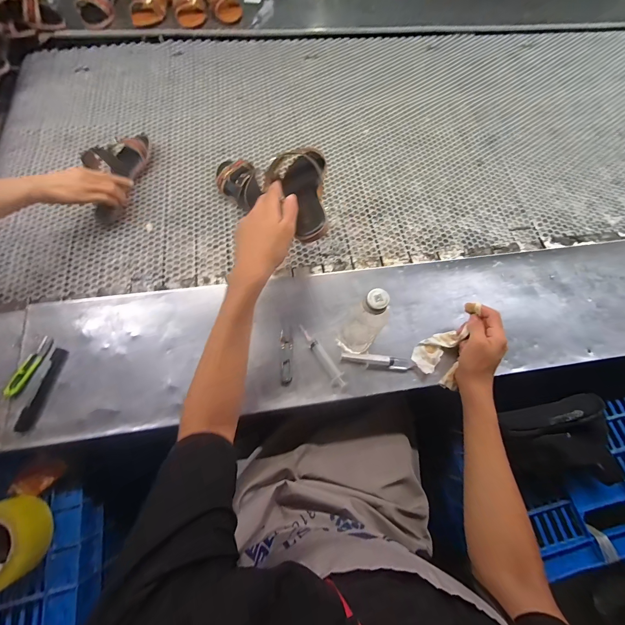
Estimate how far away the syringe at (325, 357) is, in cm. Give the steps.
Opposite edges: (301, 325), (341, 388)
Real size across the line of sight ~ 13.5 cm
Size in the image = sqrt((341 - 301)**2 + (388 - 325)**2) = 75 px
Focal length ~ 290 px
Depth = focal length * real size / size in the image = 290 * 13.5 / 75 = 52.2 cm
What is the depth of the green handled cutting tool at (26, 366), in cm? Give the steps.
Opposite edges: (49, 337), (6, 398)
Real size across the line of sight ~ 12.6 cm
Size in the image = sqrt((49 - 6)**2 + (398 - 337)**2) = 75 px
Depth = focal length * real size / size in the image = 290 * 12.6 / 75 = 48.7 cm
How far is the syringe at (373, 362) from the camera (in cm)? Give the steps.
Opposite edges: (340, 356), (414, 366)
Real size across the line of sight ~ 13.2 cm
Size in the image = sqrt((414 - 340)**2 + (366 - 356)**2) = 75 px
Depth = focal length * real size / size in the image = 290 * 13.2 / 75 = 51.0 cm
